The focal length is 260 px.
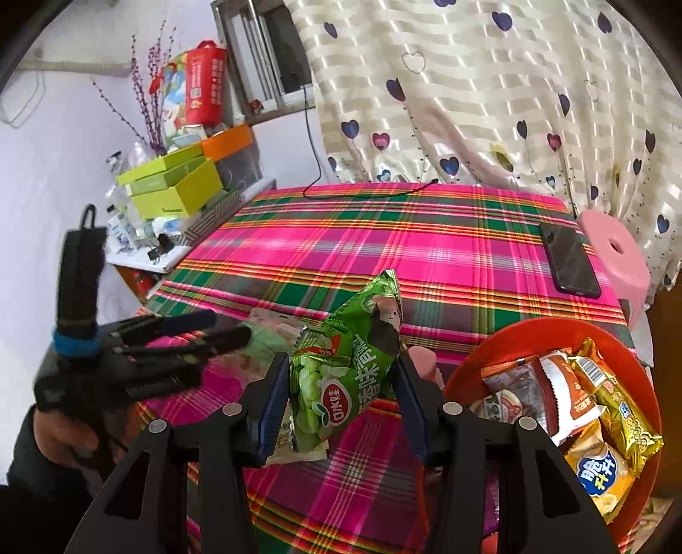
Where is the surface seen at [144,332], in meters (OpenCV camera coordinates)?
(-0.169, 0.036, 0.179)

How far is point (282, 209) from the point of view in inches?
22.05

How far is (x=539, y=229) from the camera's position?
1.081 feet

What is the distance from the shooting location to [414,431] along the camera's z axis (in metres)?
0.076

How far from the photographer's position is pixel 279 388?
0.094 m

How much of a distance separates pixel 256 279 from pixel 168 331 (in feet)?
0.623

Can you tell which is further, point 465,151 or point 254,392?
point 465,151

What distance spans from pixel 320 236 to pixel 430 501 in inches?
15.57

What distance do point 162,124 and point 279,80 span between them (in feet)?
1.480

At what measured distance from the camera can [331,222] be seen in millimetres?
463

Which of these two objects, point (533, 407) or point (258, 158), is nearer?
point (533, 407)

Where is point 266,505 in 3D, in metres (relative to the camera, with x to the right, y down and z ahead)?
(-0.060, 0.176, 0.155)

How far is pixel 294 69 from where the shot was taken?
23.53 inches

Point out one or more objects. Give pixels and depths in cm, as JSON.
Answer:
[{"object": "red basket", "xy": [464, 371], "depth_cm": 16.7}, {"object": "green pea bag", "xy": [341, 375], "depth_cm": 10.1}]

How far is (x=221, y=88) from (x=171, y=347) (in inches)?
33.13

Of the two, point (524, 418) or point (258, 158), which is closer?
point (524, 418)

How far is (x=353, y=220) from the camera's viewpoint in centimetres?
45.2

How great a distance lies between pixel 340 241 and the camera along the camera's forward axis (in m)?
0.406
